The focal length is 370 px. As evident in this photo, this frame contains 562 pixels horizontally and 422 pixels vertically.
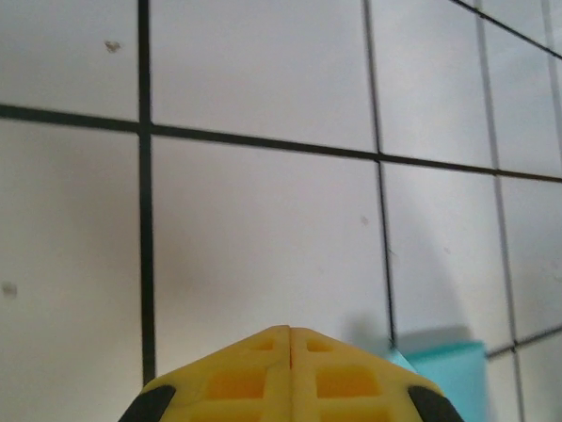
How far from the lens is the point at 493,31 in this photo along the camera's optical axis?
0.236 m

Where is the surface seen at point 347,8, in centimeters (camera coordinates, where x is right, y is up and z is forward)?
(3.0, 8.9, 16.4)

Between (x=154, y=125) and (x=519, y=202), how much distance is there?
0.221 meters

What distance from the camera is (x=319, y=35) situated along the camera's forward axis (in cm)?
15.3

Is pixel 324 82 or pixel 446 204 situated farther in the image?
pixel 446 204

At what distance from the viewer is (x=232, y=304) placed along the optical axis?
0.119 metres

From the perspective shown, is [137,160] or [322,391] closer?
[322,391]

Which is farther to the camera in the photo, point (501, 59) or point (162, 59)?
point (501, 59)

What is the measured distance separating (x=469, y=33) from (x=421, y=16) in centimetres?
4.6

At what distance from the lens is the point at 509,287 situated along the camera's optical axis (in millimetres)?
212

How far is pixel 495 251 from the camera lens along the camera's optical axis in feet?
0.683

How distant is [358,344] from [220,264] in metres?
0.067

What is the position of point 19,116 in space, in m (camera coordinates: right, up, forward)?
(-0.067, 0.024, 0.094)

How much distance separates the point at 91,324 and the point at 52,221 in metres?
0.029

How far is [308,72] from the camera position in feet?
0.483

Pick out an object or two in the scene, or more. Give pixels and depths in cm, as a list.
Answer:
- sheet (447, 374): 16.8 cm

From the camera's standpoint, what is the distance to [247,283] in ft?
0.403

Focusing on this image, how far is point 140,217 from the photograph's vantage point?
10.7cm
